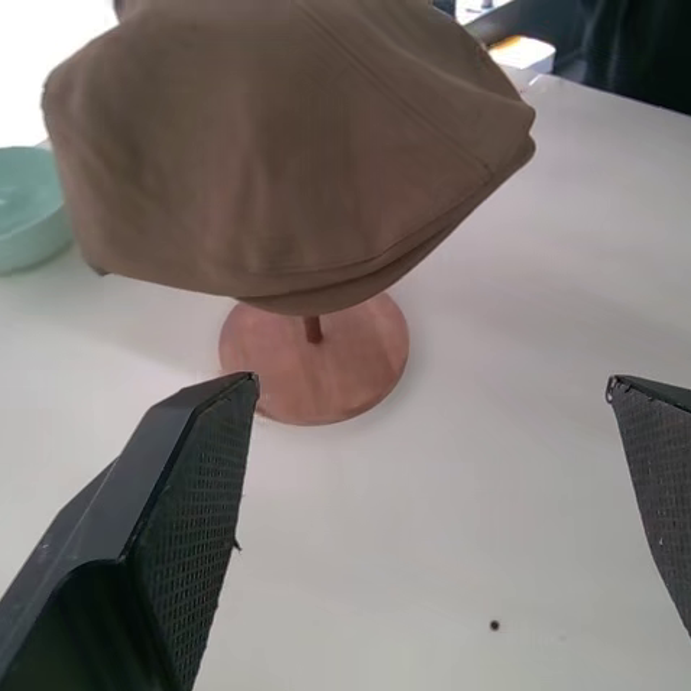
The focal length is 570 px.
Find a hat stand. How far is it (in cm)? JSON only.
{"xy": [328, 367], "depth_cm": 40.1}
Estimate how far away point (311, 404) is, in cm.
38.3
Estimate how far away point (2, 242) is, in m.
0.42
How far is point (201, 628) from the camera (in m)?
0.08
